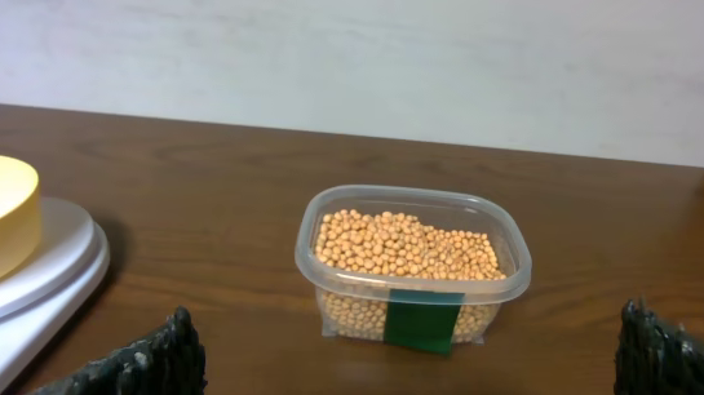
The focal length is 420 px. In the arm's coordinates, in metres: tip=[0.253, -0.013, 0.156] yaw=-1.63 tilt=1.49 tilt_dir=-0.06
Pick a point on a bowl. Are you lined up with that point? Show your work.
Bowl: at (12, 213)
Where the gripper would land if it went straight down: below the picture
Offset right in the picture ≈ -0.233 m
Offset up in the picture ≈ 0.149 m
Picture right, in the arm's axes = (cos(yaw), sin(yaw)) = (cos(-1.63), sin(-1.63)) = (-0.059, -0.998)
Picture up, in the arm's axes = (-sin(yaw), cos(yaw)) = (0.998, -0.059)
Move = offset right × picture right + offset up × picture up = -0.233 × (-0.059, -0.998) + 0.149 × (0.998, -0.059) = (0.162, 0.224) m
Target = tip + move = (0.253, -0.013) + (0.162, 0.224) = (0.415, 0.211) m
Length of the move = √(0.162² + 0.224²) = 0.276 m
Lined up (within 0.02 m)? 0.276 ≥ 0.02, so no
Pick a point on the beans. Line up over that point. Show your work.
Beans: at (406, 248)
Where the gripper would land if it went straight down: below the picture
Offset right in the picture ≈ 0.010 m
Offset up in the picture ≈ 0.180 m
Picture right, in the arm's axes = (cos(yaw), sin(yaw)) = (cos(-1.63), sin(-1.63)) = (-0.059, -0.998)
Picture up, in the arm's axes = (-sin(yaw), cos(yaw)) = (0.998, -0.059)
Move = offset right × picture right + offset up × picture up = 0.010 × (-0.059, -0.998) + 0.180 × (0.998, -0.059) = (0.179, -0.021) m
Target = tip + move = (0.253, -0.013) + (0.179, -0.021) = (0.432, -0.034) m
Length of the move = √(0.179² + (-0.021)²) = 0.180 m
Already lined up (within 0.02 m)? 0.180 ≥ 0.02, so no
